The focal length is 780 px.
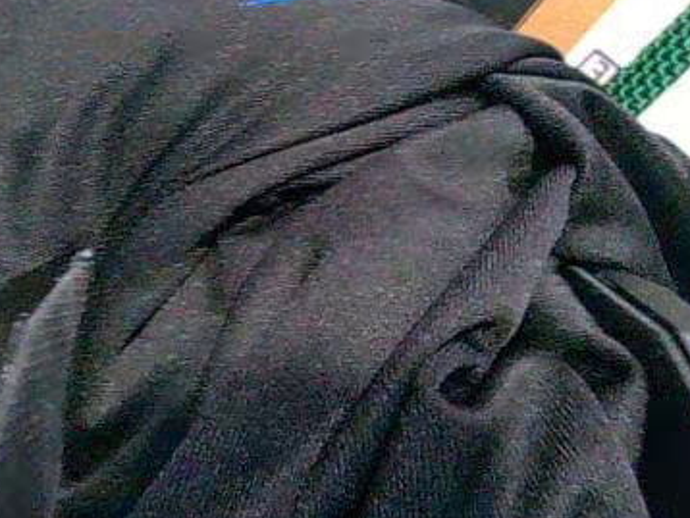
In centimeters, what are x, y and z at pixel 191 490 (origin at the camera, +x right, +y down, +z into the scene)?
(-1.7, 2.5, 8.7)

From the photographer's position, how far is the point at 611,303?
10.5 centimetres

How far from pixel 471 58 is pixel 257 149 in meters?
0.034

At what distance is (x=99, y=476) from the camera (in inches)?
3.63

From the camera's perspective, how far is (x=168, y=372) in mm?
103

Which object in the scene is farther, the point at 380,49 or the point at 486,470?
the point at 380,49

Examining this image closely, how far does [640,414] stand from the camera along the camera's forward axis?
0.095 m

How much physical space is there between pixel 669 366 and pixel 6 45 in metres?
0.101

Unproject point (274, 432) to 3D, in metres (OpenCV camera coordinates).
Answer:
(-0.008, 0.018, 0.085)

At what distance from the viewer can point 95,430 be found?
9.2 cm

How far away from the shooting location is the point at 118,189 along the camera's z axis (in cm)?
10.9

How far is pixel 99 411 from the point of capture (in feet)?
0.299

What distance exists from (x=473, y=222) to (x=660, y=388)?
0.028m

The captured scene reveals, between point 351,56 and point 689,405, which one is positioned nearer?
point 689,405

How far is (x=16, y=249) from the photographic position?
0.341 ft

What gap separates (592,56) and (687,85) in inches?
1.19

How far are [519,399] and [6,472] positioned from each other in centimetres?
5.3

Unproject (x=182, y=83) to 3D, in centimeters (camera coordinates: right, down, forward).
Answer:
(-2.3, -2.4, 10.5)

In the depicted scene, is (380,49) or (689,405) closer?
(689,405)

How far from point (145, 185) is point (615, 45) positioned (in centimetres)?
20.4

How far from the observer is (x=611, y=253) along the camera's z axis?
113mm
